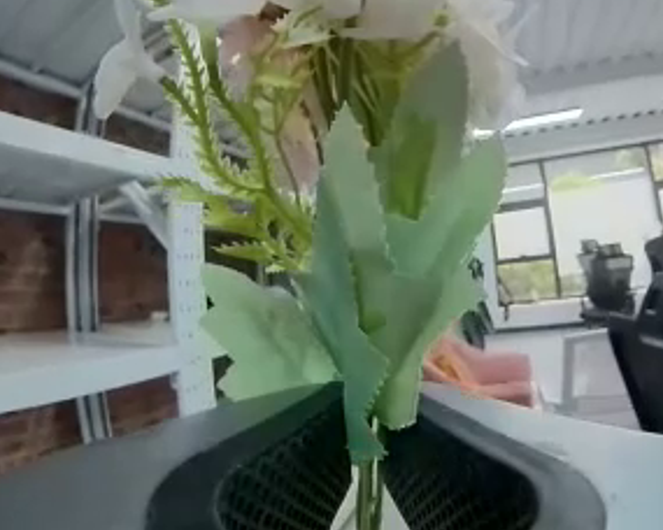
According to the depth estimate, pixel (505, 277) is 4.89m from the camera.
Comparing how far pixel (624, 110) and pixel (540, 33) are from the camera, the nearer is pixel (540, 33).
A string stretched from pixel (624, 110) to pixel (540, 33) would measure 2.51m.
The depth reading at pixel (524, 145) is 4.56m.
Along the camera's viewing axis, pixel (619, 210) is 4.09m out.
